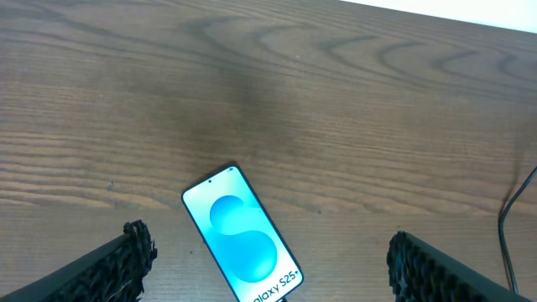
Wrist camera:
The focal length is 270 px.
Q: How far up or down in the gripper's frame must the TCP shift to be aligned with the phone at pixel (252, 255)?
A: It's 6.6 in down in the gripper's frame.
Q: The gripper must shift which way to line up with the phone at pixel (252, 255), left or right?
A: Looks like left.
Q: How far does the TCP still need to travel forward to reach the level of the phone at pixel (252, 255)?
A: Approximately 6.0 in.
